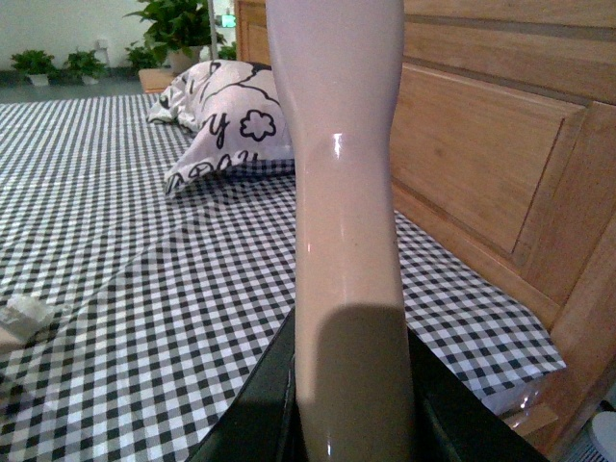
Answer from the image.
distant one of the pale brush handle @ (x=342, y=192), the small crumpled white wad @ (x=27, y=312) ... the small crumpled white wad
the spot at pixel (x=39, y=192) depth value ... 746 mm
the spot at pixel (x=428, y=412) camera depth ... 66 mm
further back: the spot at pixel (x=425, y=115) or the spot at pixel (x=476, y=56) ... the spot at pixel (x=425, y=115)
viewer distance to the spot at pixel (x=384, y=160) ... 93 mm
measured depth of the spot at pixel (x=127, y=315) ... 456 mm
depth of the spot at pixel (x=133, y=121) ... 1155 mm
